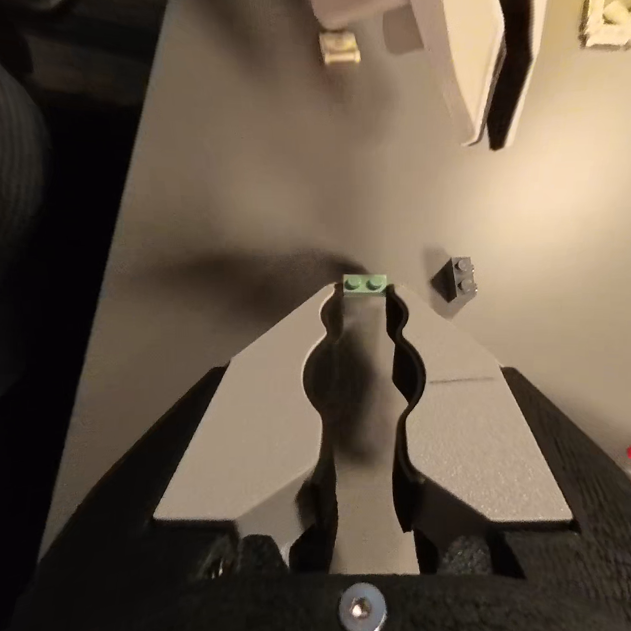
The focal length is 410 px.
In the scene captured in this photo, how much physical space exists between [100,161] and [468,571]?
27.3cm

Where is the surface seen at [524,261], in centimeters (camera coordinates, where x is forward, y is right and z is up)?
(16.4, 9.0, 2.3)

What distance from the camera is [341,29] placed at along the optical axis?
192 mm

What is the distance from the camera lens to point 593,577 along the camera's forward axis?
0.051 m

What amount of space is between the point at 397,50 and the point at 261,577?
172 millimetres

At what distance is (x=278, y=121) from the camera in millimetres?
179

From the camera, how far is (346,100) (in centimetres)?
18.3

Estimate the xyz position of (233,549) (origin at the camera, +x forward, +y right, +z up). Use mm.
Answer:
(64, -12, -36)

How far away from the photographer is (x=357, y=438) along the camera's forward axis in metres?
0.144

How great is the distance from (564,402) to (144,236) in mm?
173

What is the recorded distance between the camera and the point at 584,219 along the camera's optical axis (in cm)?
17.0

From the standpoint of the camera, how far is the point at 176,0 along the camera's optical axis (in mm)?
193

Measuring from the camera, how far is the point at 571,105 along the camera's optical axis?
0.611ft

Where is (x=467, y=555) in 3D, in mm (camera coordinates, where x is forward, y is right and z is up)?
(55, 22, -34)

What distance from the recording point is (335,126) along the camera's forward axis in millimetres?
179
